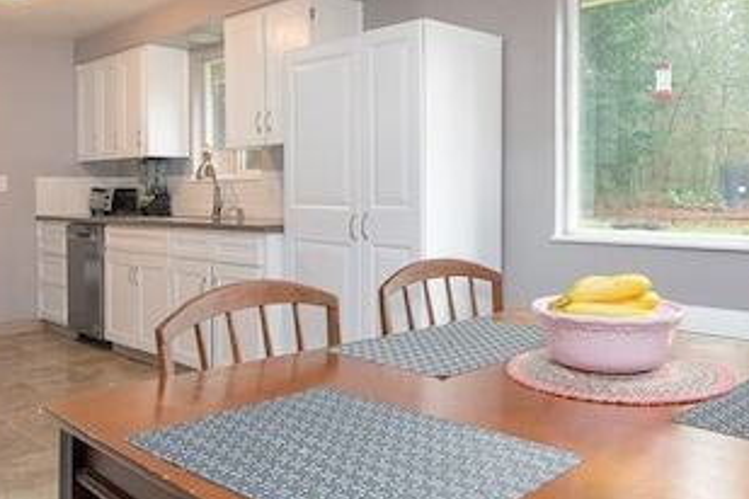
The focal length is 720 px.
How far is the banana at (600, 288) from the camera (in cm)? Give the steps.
Edge pixels: (562, 294), (652, 290)
Actual span ≈ 16.9 cm
Span in pixels = √((652 − 562)² + (294 − 290)²) = 90 px
Distance from the camera = focal length × actual span ÷ span in pixels = 720 × 16.9 ÷ 90 = 135.2 cm
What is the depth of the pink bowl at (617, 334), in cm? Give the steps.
Edge pixels: (532, 311), (682, 315)
Actual span ≈ 26.9 cm
Span in pixels = √((682 − 532)² + (315 − 311)²) = 150 px
Distance from the camera = focal length × actual span ÷ span in pixels = 720 × 26.9 ÷ 150 = 129.1 cm
